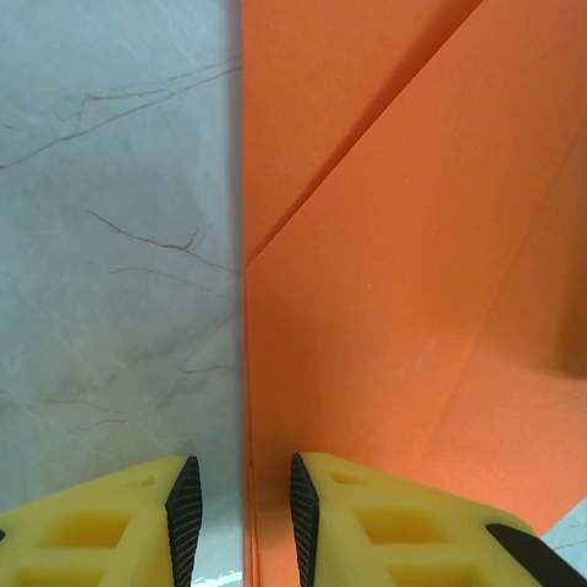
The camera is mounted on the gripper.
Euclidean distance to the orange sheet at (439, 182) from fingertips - 6.7cm
